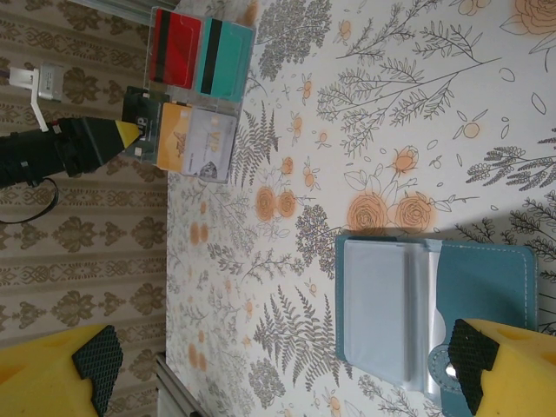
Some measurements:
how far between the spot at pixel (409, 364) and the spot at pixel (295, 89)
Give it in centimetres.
26.3 cm
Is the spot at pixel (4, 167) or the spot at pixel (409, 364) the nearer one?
the spot at pixel (409, 364)
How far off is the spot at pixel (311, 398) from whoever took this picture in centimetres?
32.0 cm
